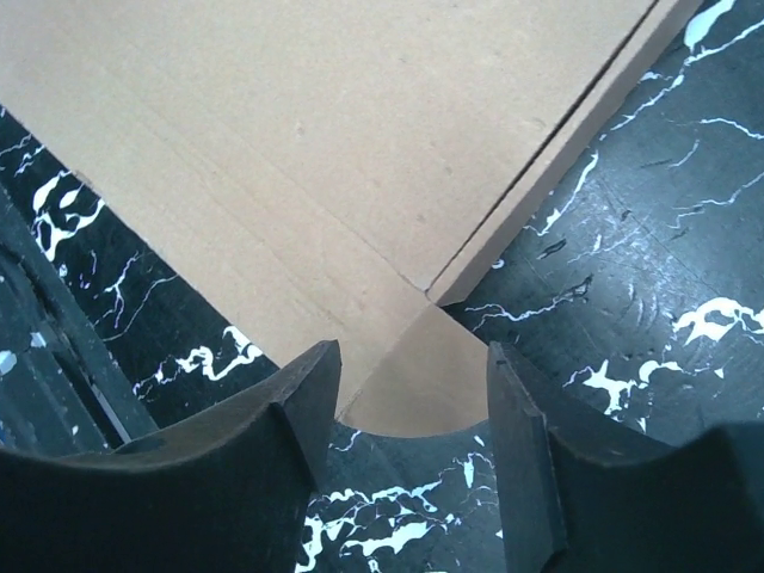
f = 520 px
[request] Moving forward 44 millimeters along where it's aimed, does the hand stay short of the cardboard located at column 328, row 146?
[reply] Yes.
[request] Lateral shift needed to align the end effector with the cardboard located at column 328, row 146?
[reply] Left by 31 millimeters.
